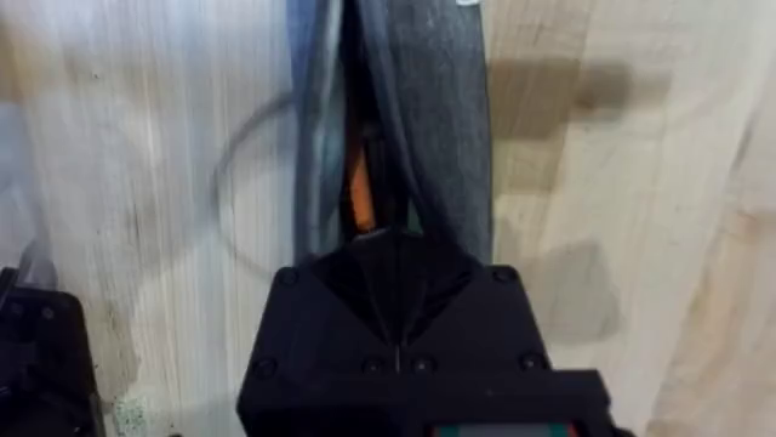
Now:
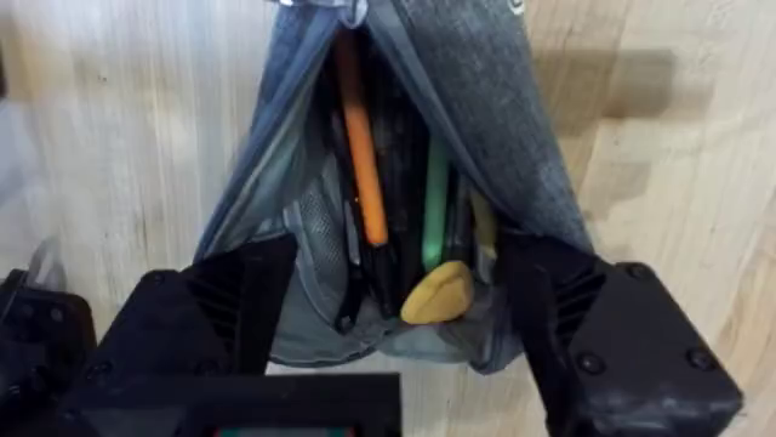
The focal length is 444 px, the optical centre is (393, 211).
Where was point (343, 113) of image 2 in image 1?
moved
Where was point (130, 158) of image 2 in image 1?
[121, 154]
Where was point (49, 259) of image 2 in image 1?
[38, 258]
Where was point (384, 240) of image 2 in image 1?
[373, 225]
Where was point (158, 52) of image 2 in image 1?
[149, 50]
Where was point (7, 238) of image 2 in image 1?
out of view
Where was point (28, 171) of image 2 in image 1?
[18, 170]
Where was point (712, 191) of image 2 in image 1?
[675, 172]
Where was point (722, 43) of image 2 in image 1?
[678, 34]
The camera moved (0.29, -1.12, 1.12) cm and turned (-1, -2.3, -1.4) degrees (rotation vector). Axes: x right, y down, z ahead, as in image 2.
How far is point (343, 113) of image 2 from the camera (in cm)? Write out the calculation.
Same point in image 1: it moved, so can't triangulate
Depth ≈ 20.1 cm
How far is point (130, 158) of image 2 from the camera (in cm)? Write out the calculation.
Same point in image 1: (121, 154)
Lens distortion: small
Without the rotation = (121, 154) rotated by (1, 2.3, 1.4) degrees = (146, 141)
Disparity in y = 141 − 158 = -17 px
Pixels from centre = 141 − 211 = -70 px
Depth = (focal length × move down − pixels from centre × move ahead) ÷ disparity = (444 × (-1.12) − (-70) × 1.12) ÷ (-17) = (-497.28 − (-78.4)) ÷ (-17) = -418.88 ÷ (-17) = 24.6 cm
